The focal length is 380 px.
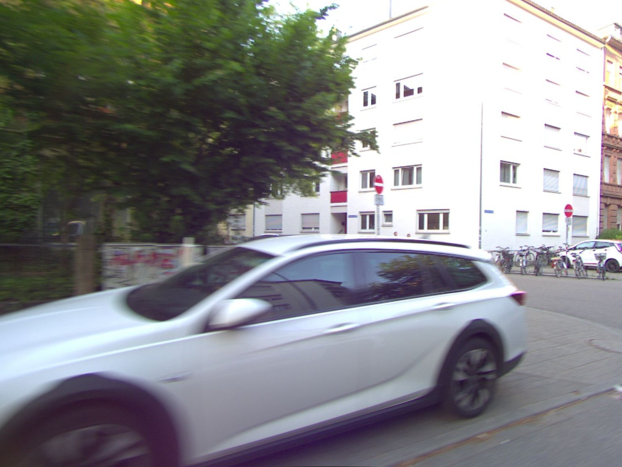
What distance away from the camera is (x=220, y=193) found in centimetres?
750

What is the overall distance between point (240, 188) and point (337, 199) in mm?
20267

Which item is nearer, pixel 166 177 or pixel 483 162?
pixel 166 177

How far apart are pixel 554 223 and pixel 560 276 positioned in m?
14.0

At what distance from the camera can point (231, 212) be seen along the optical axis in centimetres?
818

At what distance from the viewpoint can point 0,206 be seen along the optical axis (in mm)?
11434

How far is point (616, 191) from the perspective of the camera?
28044 millimetres

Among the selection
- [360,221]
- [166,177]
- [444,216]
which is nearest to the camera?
[166,177]

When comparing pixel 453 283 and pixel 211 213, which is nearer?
pixel 453 283

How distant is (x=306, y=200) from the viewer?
30.1m

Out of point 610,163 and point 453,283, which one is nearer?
point 453,283

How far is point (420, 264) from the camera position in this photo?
3208 millimetres

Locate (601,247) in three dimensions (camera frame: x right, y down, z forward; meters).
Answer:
(13.57, 0.64, 17.14)

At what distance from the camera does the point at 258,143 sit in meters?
7.14

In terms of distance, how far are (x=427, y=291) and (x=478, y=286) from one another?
2.21ft

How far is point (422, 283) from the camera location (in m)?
3.05

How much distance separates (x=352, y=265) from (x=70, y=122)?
517 centimetres

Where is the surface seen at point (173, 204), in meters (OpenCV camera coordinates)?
(-2.50, -0.51, 7.15)

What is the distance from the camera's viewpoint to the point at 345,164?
27.6 m

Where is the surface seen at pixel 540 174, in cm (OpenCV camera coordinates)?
(1481, -366, 2389)

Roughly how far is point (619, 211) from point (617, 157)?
412cm

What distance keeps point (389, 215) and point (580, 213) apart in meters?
14.1

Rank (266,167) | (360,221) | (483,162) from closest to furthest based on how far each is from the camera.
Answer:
(266,167), (483,162), (360,221)
